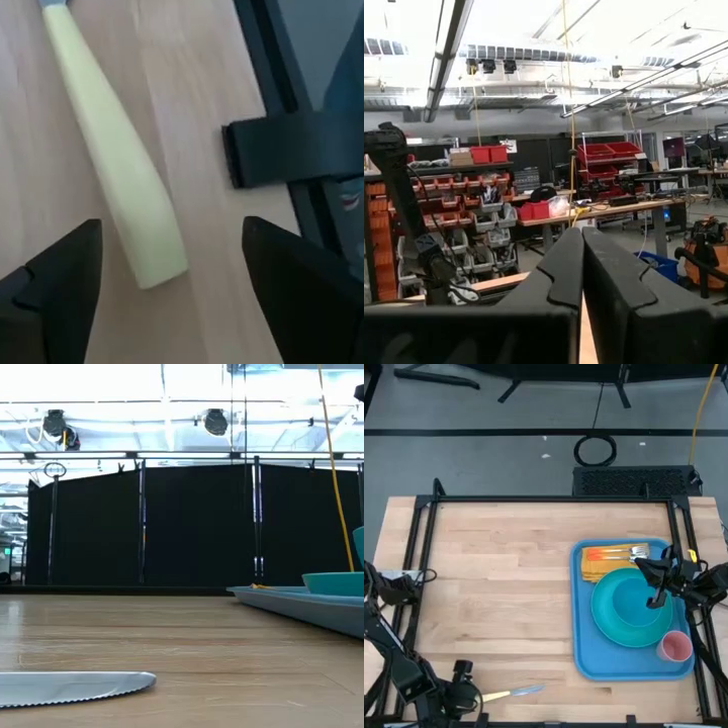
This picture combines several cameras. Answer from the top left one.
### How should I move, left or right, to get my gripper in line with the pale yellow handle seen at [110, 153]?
From what I can see, left.

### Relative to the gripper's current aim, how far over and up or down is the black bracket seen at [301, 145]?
Translate 0.051 m right and 0.017 m up.

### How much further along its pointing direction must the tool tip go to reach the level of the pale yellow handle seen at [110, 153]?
Approximately 0.026 m.

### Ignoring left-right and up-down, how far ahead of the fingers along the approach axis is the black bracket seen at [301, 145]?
0.033 m along the approach axis.

